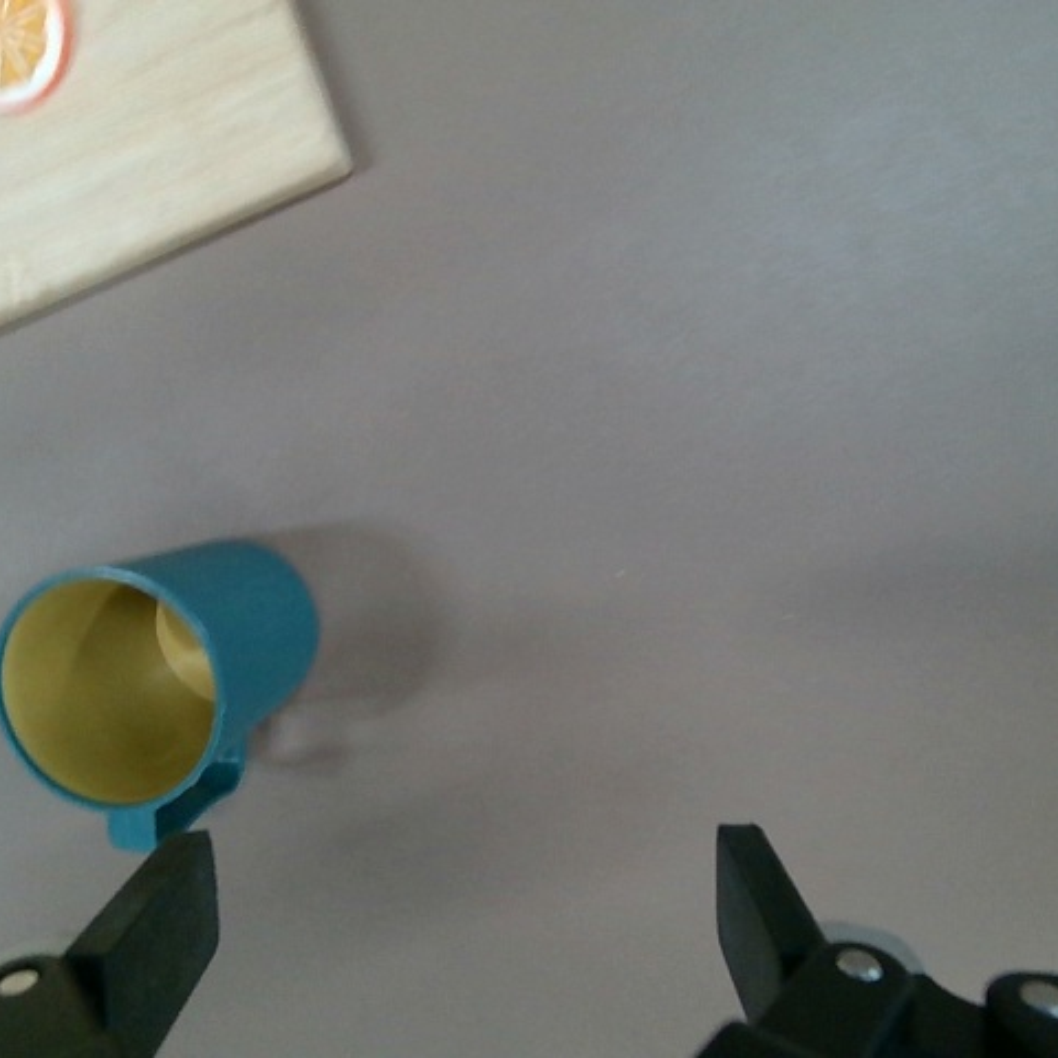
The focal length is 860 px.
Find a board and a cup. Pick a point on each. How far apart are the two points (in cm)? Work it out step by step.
Board: at (188, 120), depth ≈ 32.6 cm
Cup: at (137, 671), depth ≈ 35.5 cm
Gap in the image plane ≈ 21.9 cm
Depth gap = 35.5 − 32.6 = 2.9 cm
Distance = √(gap in the image plane² + depth gap²) = √(21.9² + 2.9²) = 22.1 cm
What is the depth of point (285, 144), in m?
0.323
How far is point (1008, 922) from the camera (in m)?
0.339
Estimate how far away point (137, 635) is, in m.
0.358
